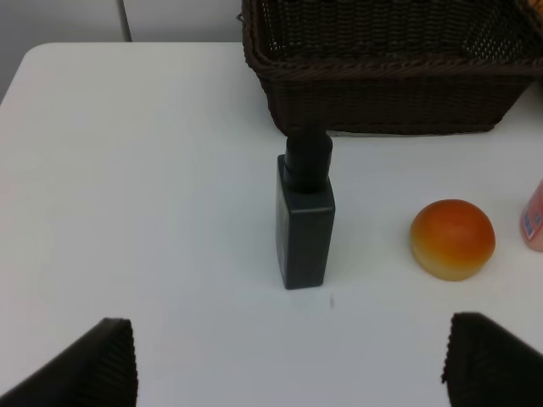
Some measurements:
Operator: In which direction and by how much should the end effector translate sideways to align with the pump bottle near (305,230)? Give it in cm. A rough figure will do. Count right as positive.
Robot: 2
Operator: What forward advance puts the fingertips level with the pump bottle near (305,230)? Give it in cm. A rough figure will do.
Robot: 22
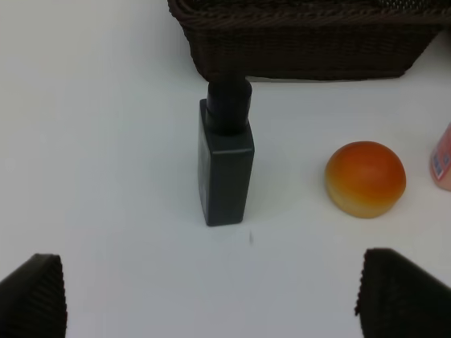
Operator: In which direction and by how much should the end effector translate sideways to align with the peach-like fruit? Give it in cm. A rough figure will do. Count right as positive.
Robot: 14
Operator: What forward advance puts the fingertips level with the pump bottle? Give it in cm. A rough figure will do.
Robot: 22
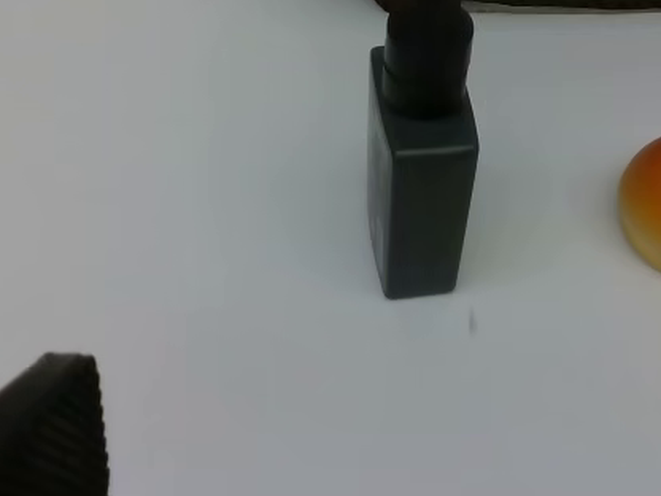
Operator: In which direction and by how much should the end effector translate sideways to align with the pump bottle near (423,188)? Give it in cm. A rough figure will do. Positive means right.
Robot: 2
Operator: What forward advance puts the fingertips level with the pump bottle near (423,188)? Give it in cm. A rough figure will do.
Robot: 22
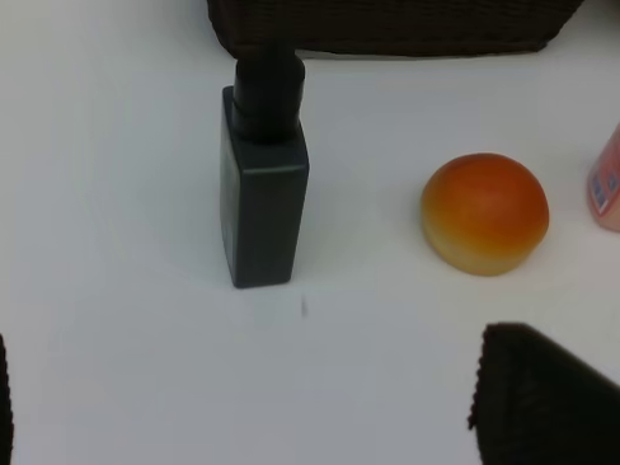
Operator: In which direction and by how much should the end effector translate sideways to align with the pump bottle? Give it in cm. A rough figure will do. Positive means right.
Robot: 2
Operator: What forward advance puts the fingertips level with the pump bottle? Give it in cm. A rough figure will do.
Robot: 21
